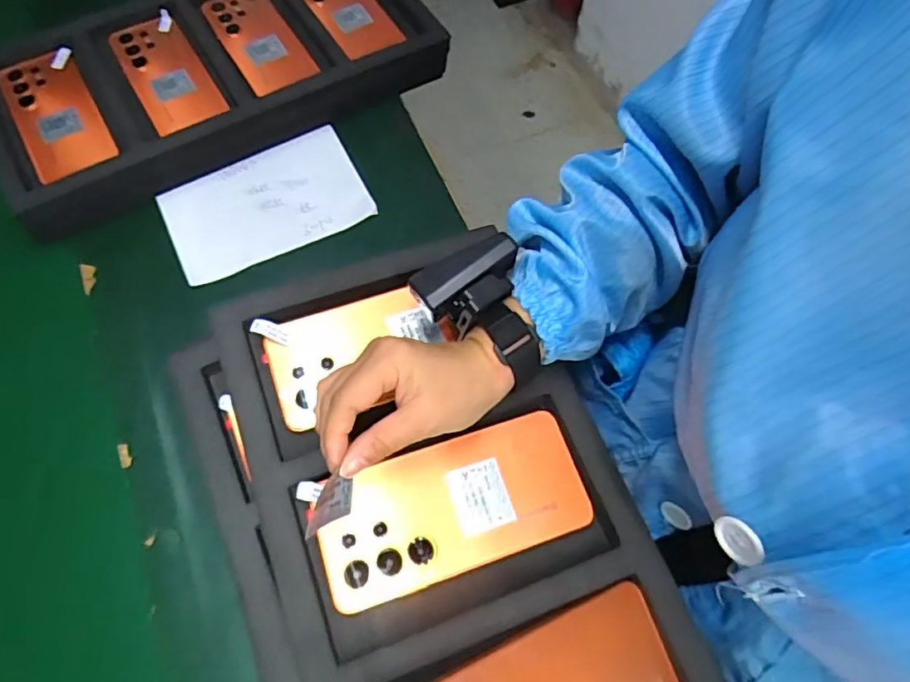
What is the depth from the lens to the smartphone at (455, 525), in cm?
35.8
